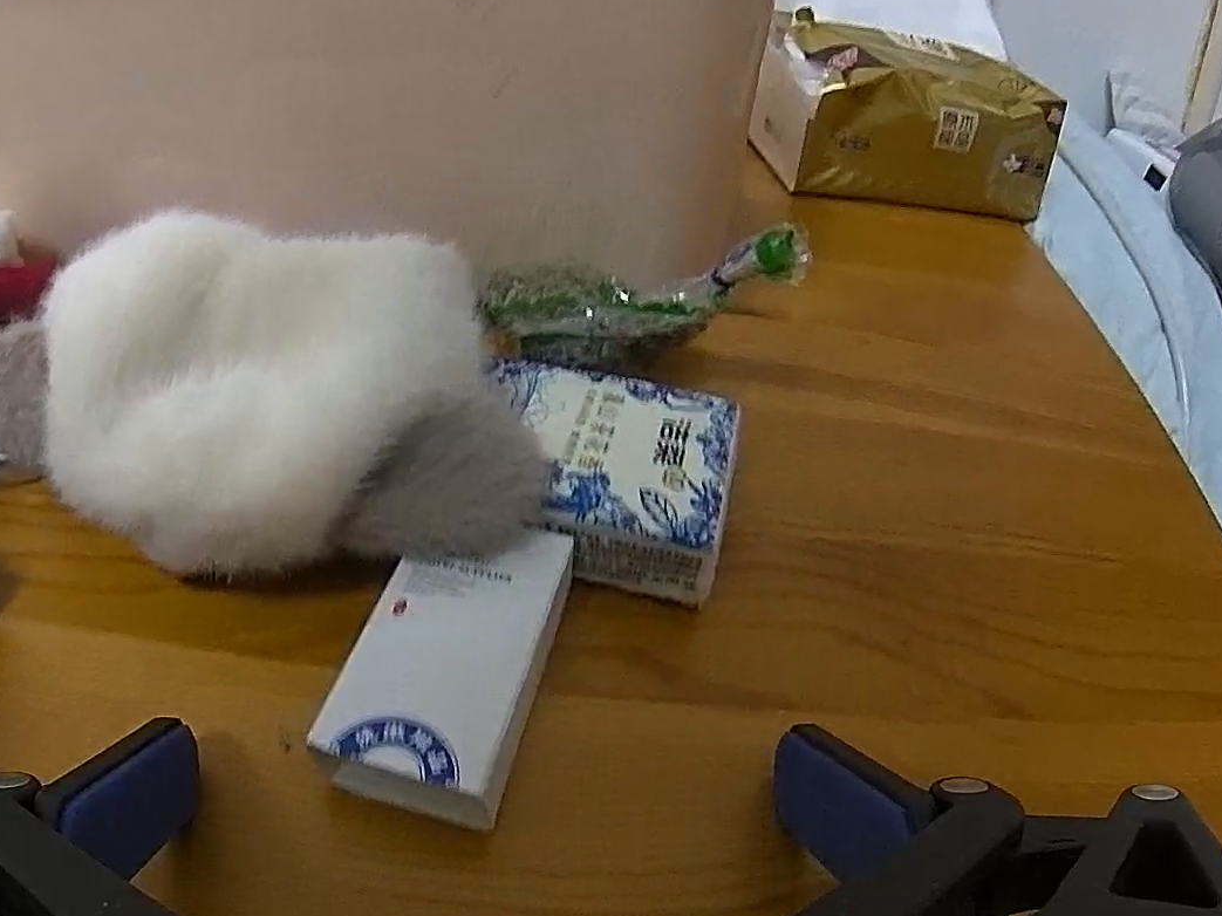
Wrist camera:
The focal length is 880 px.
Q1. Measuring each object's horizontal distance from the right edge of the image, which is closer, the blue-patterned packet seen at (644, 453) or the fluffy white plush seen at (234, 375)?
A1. the blue-patterned packet

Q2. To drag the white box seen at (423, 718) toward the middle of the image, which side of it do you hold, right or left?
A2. right

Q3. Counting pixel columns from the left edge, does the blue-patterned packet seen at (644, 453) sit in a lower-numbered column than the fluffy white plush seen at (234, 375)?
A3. no

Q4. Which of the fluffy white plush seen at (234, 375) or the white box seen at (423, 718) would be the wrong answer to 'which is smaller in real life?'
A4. the fluffy white plush

